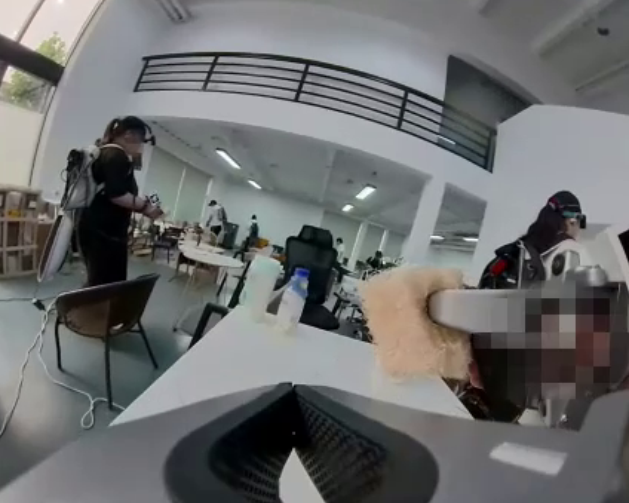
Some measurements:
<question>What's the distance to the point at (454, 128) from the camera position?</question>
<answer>3.10 m</answer>
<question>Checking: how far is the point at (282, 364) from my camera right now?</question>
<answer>0.46 m</answer>
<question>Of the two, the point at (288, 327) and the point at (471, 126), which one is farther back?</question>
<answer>the point at (471, 126)</answer>
